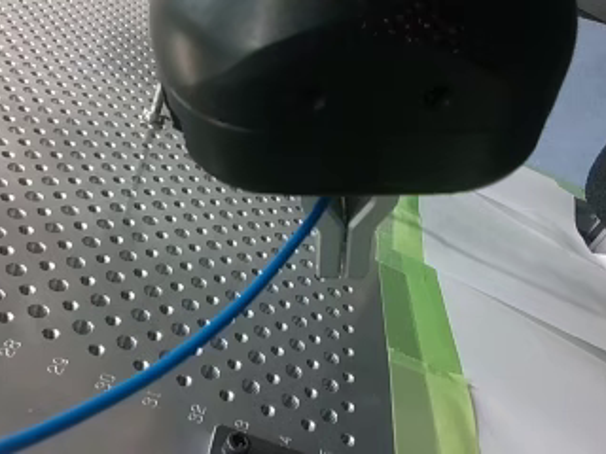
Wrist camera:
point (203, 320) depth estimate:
0.290 m
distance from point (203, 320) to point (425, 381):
0.129 m
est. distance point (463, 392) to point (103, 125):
0.300 m
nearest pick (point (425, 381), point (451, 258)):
point (425, 381)
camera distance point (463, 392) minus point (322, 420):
0.061 m
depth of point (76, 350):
0.243 m
